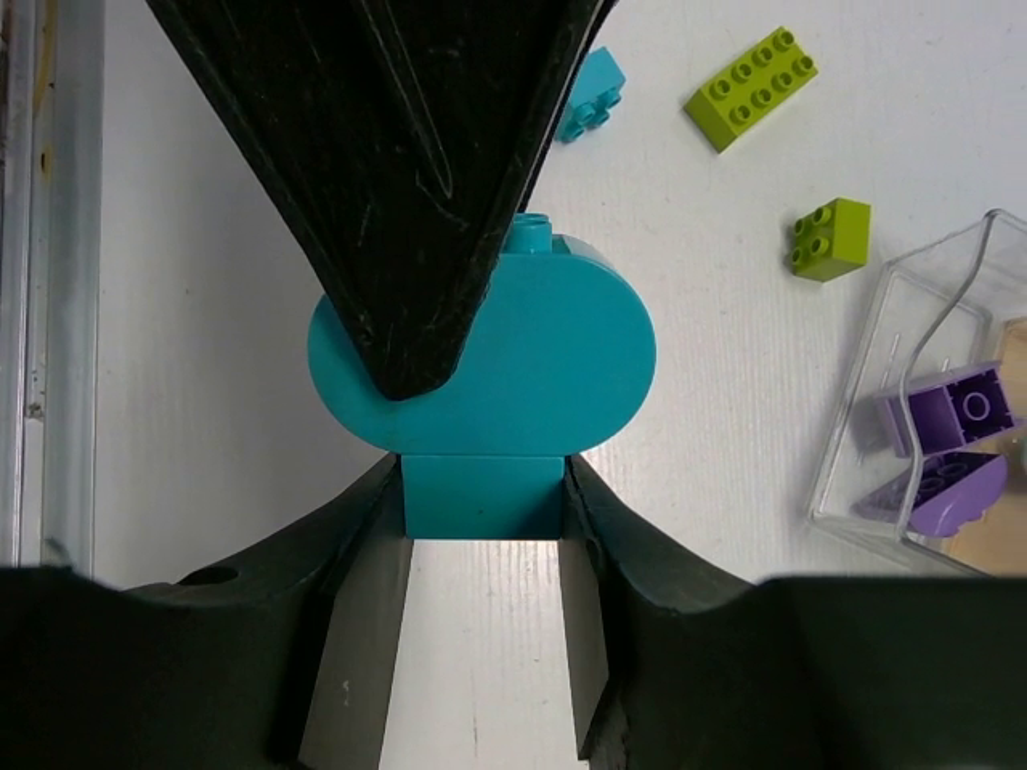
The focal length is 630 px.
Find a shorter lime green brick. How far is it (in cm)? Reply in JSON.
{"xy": [832, 236], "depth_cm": 30.4}
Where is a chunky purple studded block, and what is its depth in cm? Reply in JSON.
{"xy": [960, 405], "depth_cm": 29.3}
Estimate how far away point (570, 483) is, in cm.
12.2
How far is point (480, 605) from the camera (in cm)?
28.5
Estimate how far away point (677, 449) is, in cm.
31.0
